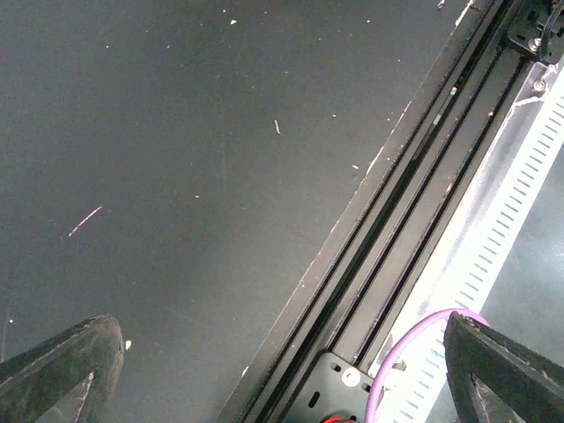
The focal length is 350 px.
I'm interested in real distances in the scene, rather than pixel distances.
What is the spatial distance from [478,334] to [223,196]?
30.5cm

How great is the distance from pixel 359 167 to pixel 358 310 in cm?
15.0

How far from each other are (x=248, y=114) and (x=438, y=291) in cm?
27.4

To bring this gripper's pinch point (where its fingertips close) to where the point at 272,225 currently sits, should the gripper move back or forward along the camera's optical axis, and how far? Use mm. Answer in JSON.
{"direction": "forward", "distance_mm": 263}

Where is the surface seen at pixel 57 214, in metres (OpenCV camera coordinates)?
(-0.228, 0.000, 0.347)

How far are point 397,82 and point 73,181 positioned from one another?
369 millimetres

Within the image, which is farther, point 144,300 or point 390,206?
point 390,206

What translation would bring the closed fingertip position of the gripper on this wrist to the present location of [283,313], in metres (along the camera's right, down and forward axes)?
(-0.001, 0.065, 0.248)

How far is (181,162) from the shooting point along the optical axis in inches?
14.33

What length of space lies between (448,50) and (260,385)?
0.429 meters

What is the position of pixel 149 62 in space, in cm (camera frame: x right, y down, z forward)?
(-14.9, -16.9, 38.2)

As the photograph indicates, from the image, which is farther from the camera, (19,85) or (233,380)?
(19,85)

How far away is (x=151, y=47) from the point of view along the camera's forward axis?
0.386 m

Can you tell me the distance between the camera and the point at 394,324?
0.344m

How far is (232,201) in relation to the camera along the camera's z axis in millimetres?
360

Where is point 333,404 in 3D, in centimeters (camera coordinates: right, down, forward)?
(4.7, 17.9, 32.2)

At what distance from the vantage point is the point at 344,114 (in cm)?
38.5

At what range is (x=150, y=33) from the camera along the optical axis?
15.31 inches

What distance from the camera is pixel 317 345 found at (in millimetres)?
338

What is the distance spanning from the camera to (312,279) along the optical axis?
1.153 feet

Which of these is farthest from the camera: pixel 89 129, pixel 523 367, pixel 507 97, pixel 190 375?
pixel 507 97

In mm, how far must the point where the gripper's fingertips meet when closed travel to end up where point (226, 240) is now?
264

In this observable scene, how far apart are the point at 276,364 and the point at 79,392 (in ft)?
0.920

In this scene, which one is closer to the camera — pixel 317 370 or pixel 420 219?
pixel 317 370

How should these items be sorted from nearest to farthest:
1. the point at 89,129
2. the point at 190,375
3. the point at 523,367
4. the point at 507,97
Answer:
the point at 523,367 → the point at 190,375 → the point at 89,129 → the point at 507,97

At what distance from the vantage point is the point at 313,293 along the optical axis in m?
0.351

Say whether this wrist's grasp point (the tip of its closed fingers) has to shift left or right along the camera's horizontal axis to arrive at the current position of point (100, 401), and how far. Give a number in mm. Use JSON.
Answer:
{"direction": "left", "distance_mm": 45}
